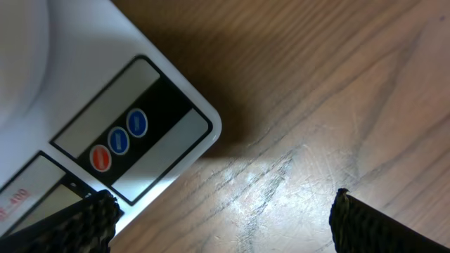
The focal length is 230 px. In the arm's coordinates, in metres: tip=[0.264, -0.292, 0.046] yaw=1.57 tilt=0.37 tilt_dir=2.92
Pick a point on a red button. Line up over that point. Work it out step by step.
Red button: pixel (100, 154)
Spot straight below the gripper: (218, 170)
Offset right in the picture ≈ -0.064 m
Offset up in the picture ≈ 0.015 m
Picture right, in the arm's axes = (cos(yaw), sin(yaw)) = (cos(1.57), sin(1.57)) = (0.001, 1.000)
Picture up, in the arm's axes = (-sin(yaw), cos(yaw)) = (-1.000, 0.001)
Move = offset right * picture right + offset up * picture up = -0.064 * (0.001, 1.000) + 0.015 * (-1.000, 0.001) = (-0.015, -0.064) m
Goal = tip + move = (0.264, -0.292) + (-0.015, -0.064) = (0.249, -0.356) m
Distance to move = sqrt((-0.015)^2 + (-0.064)^2) = 0.066 m
Lined up to begin with (within 0.02 m)? 0.066 >= 0.02, so no
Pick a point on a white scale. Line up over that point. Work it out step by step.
White scale: pixel (110, 123)
Spot straight below the gripper: (218, 170)
Offset right in the picture ≈ -0.058 m
Offset up in the picture ≈ 0.032 m
Picture right, in the arm's axes = (cos(yaw), sin(yaw)) = (cos(1.57), sin(1.57)) = (0.001, 1.000)
Picture up, in the arm's axes = (-sin(yaw), cos(yaw)) = (-1.000, 0.001)
Move = offset right * picture right + offset up * picture up = -0.058 * (0.001, 1.000) + 0.032 * (-1.000, 0.001) = (-0.032, -0.058) m
Goal = tip + move = (0.264, -0.292) + (-0.032, -0.058) = (0.232, -0.350) m
Distance to move = sqrt((-0.032)^2 + (-0.058)^2) = 0.066 m
Lined up to begin with (within 0.02 m)? 0.066 >= 0.02, so no
